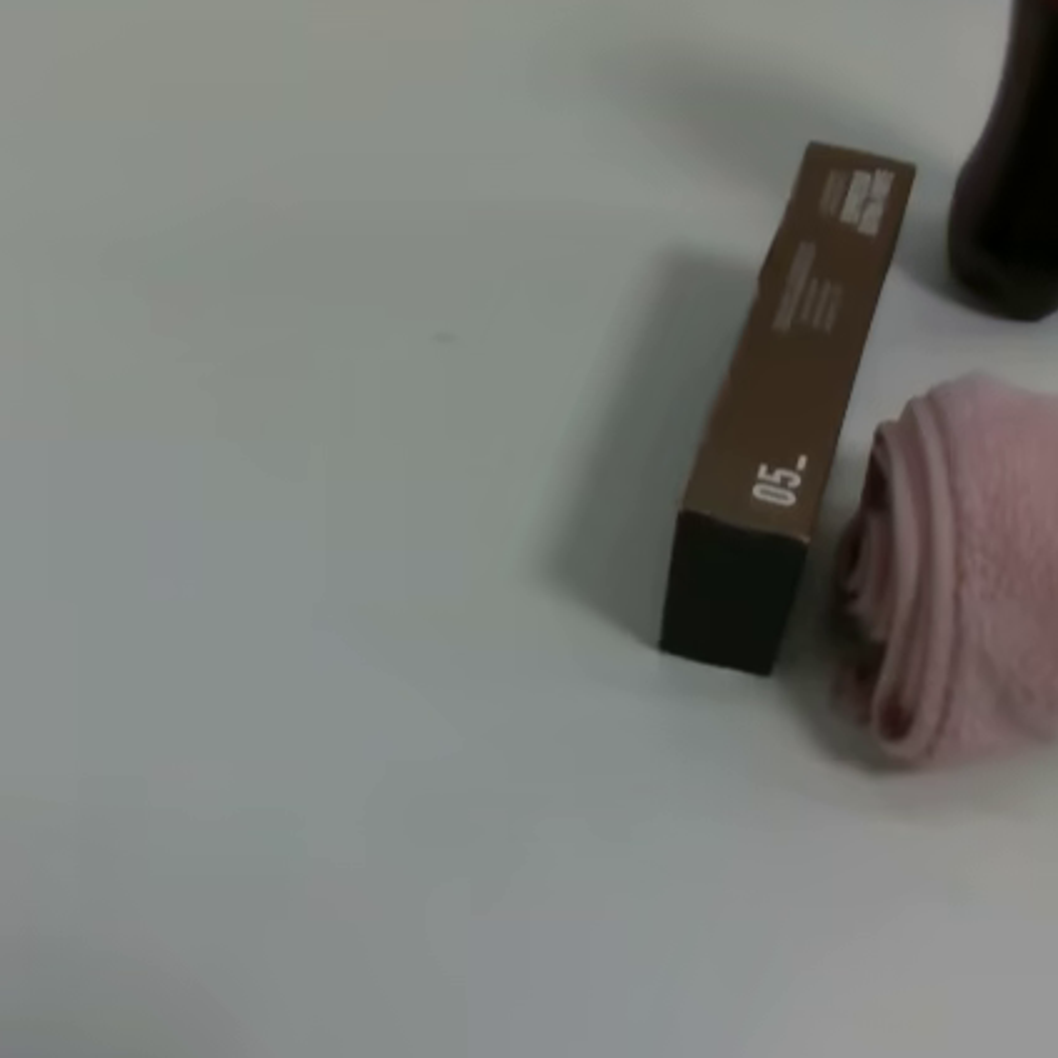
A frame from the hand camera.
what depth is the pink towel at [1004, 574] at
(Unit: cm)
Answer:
Approx. 35.5 cm.
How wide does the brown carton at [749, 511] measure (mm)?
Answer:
Approx. 31 mm.
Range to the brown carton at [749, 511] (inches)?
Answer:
Approx. 14.6 in.
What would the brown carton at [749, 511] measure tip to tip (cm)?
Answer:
Approx. 15.7 cm.
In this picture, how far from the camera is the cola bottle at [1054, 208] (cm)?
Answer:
Approx. 45.8 cm.
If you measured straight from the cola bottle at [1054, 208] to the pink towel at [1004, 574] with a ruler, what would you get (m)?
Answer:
Approx. 0.158 m.
